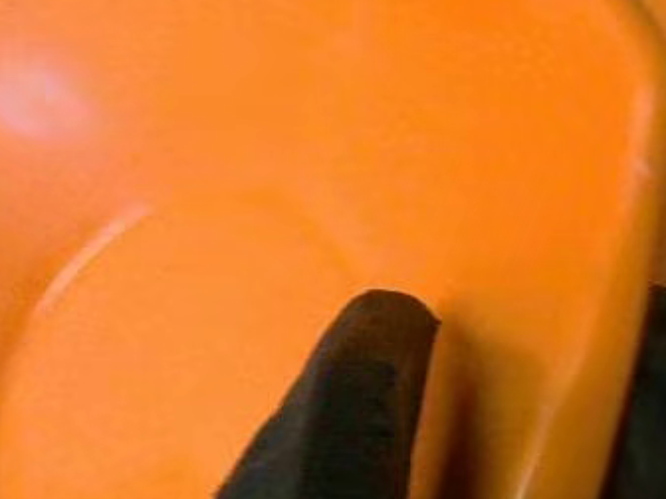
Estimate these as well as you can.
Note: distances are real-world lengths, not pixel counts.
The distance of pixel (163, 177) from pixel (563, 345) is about 128 mm.
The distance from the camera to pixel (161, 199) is 184 mm.
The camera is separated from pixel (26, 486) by 175 mm.
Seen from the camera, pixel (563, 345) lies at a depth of 72 mm.
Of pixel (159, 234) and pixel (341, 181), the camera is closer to pixel (341, 181).
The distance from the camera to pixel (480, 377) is 86 mm.
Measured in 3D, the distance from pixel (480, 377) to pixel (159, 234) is 110 mm.
